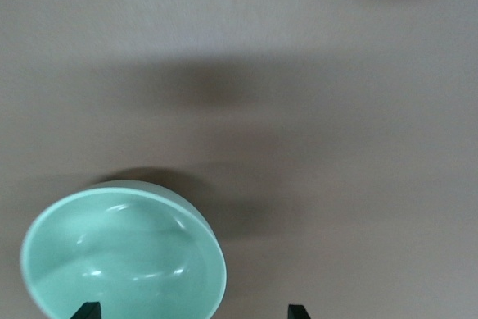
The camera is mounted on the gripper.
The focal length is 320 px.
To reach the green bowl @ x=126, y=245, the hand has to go left.
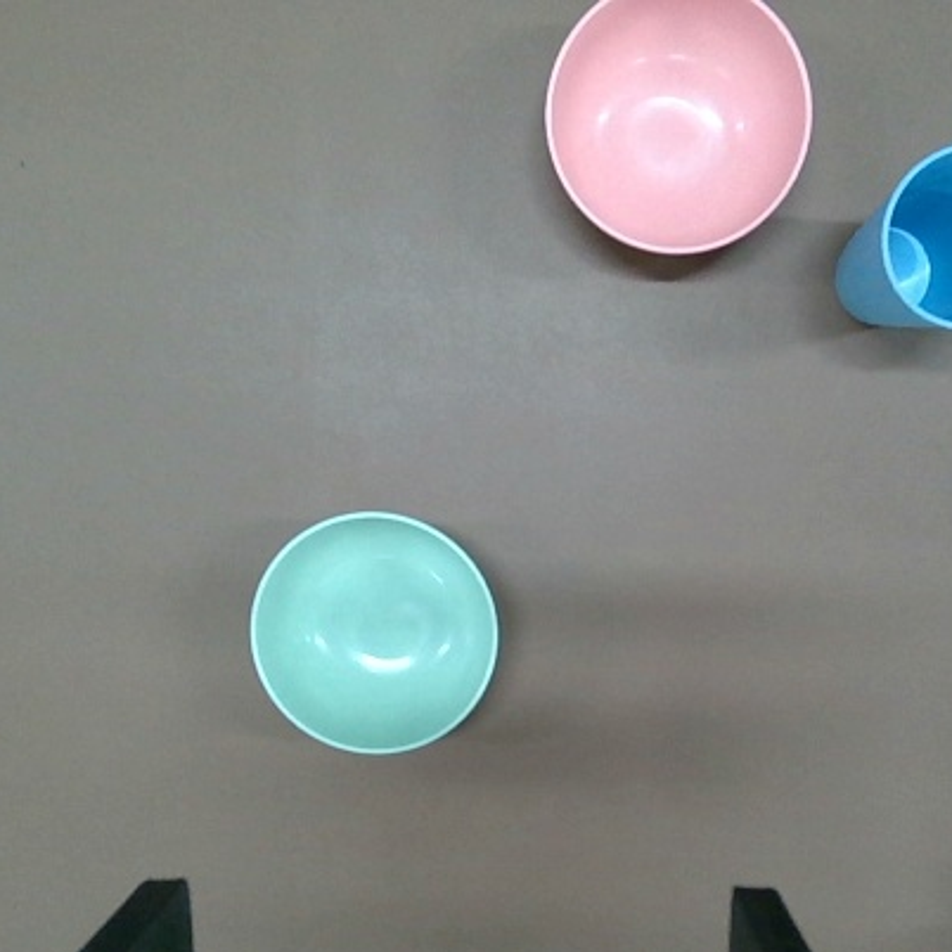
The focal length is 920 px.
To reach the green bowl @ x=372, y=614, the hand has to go left.
